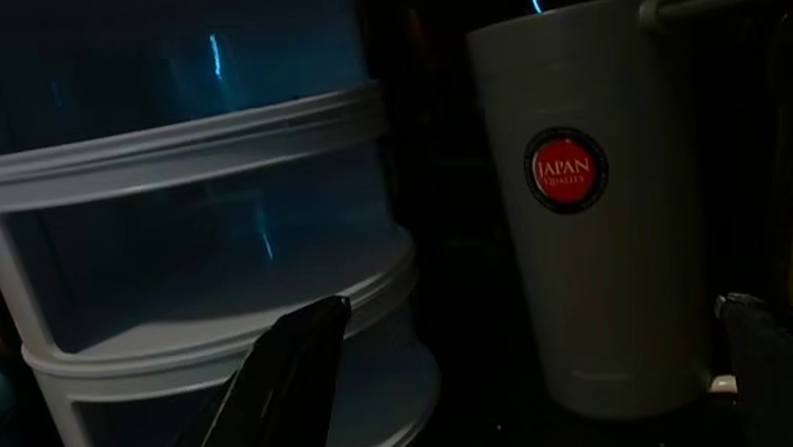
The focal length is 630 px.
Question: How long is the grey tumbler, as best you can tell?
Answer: 23 cm

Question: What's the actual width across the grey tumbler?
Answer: 10 cm

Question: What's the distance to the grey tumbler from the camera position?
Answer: 32 cm

